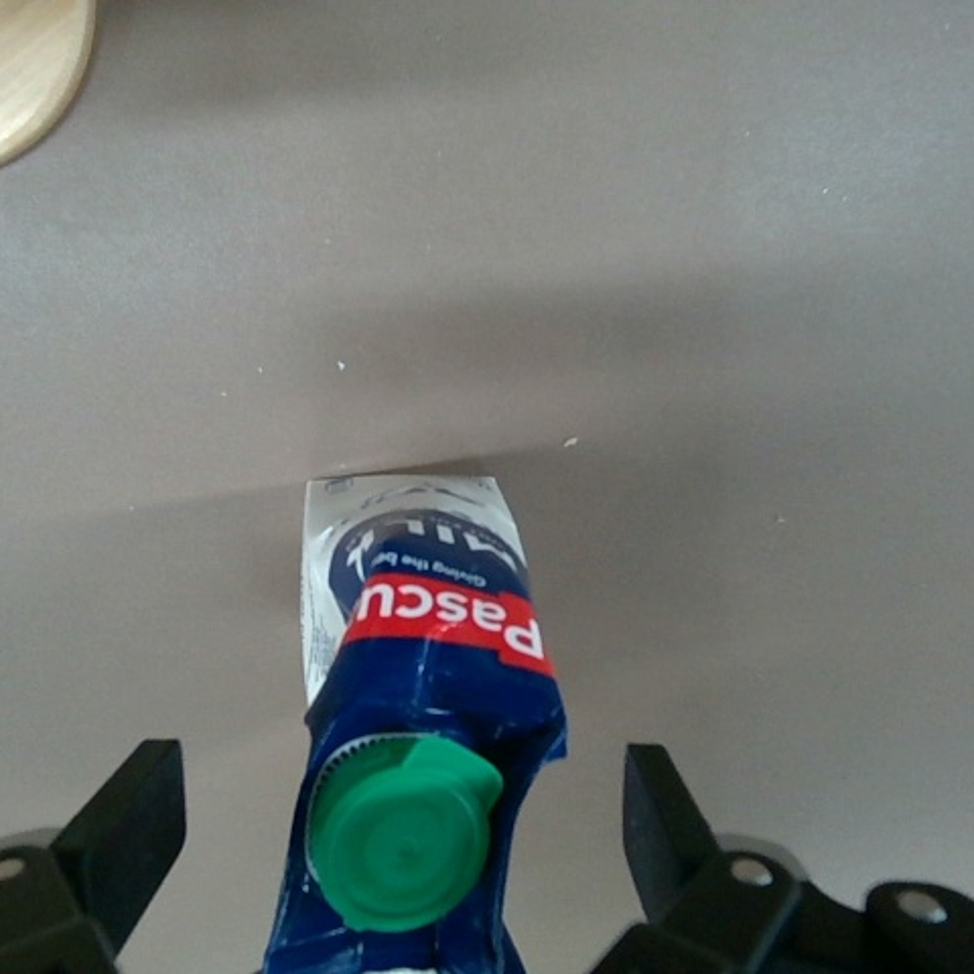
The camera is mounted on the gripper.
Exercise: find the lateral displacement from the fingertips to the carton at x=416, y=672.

0.4 centimetres right

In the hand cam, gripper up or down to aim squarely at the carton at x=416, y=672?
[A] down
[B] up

B

